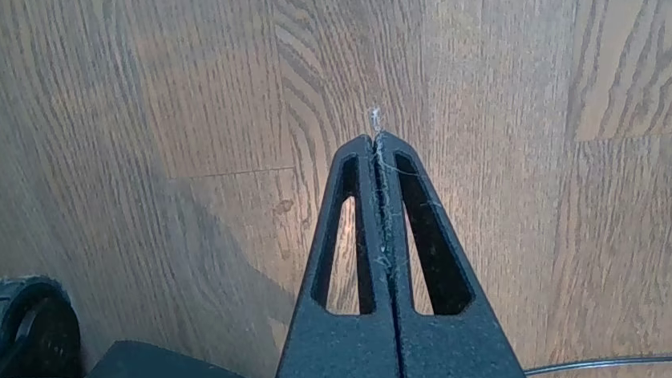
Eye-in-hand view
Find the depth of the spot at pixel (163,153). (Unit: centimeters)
47.6cm
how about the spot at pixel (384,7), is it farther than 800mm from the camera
no
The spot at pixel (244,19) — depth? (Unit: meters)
0.423m
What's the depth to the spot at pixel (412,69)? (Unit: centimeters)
43.8cm
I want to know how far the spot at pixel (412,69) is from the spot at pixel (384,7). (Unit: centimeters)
5.7cm
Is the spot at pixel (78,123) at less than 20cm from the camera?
no
